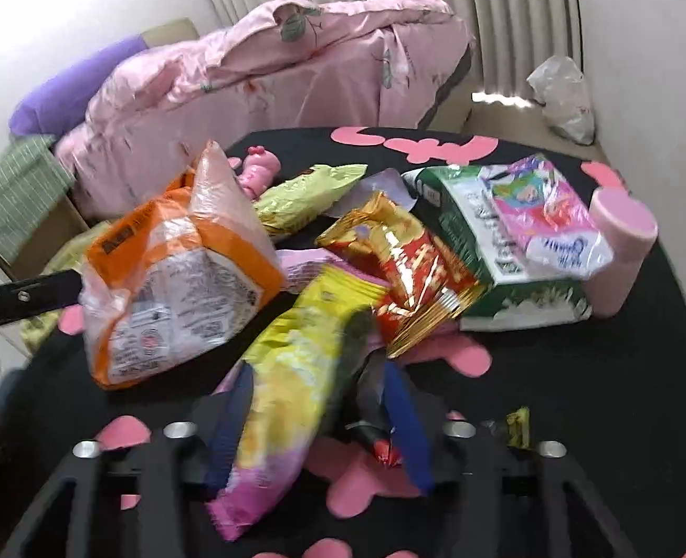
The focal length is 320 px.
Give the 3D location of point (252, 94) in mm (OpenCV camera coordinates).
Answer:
(-159, -339, 510)

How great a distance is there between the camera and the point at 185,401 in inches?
6.20

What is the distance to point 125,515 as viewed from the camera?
4.18 inches

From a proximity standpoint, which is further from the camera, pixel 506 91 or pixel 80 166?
pixel 506 91

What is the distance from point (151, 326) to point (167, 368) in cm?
2.5

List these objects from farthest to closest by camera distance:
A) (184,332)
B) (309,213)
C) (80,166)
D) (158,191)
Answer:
1. (80,166)
2. (158,191)
3. (309,213)
4. (184,332)

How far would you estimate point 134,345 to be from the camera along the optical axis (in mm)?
154

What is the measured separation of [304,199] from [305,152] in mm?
156

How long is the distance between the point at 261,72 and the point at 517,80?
1926 millimetres

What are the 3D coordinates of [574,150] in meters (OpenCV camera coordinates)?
(1.123, -0.616, 1.172)

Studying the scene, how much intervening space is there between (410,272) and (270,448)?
102mm

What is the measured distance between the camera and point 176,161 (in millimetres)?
756

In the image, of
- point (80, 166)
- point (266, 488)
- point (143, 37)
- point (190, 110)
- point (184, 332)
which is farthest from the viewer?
point (143, 37)

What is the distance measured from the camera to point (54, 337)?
0.202 metres

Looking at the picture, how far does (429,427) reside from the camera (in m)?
0.078

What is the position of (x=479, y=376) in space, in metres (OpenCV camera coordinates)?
(0.070, 0.049, 0.151)

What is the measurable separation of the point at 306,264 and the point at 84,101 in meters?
2.235

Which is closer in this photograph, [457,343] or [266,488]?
[266,488]

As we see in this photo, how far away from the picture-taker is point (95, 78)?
1.332 meters

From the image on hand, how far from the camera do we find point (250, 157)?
11.76 inches

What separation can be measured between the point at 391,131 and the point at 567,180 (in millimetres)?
222

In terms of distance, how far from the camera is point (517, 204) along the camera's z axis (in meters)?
0.181

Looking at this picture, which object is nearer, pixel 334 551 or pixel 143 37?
pixel 334 551
